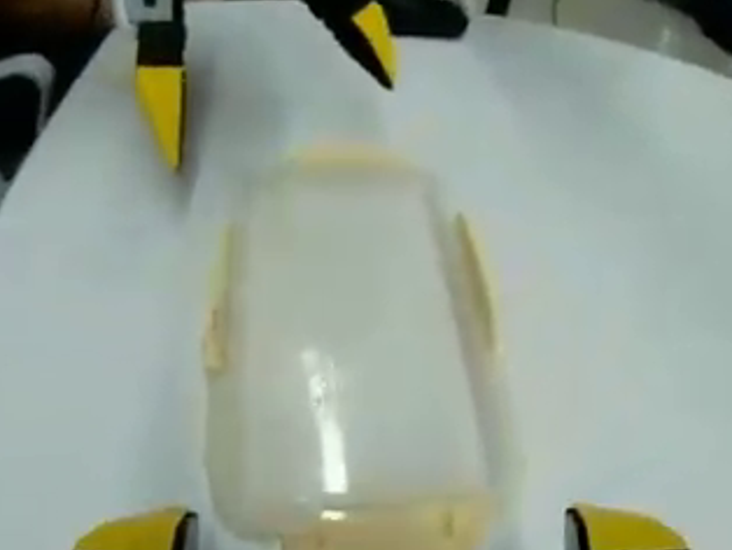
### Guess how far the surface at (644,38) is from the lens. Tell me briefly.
Seen from the camera, the surface at (644,38) lies at a depth of 264.1 centimeters.

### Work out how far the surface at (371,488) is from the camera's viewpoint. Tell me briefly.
The distance between the lens and the surface at (371,488) is 16.1 centimeters.

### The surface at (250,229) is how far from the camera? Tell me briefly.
The surface at (250,229) sits 22.8 centimeters from the camera.

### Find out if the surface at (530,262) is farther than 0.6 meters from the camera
no

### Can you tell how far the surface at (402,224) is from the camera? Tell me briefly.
The surface at (402,224) is at a depth of 24.1 centimeters.

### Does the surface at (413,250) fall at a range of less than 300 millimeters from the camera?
yes

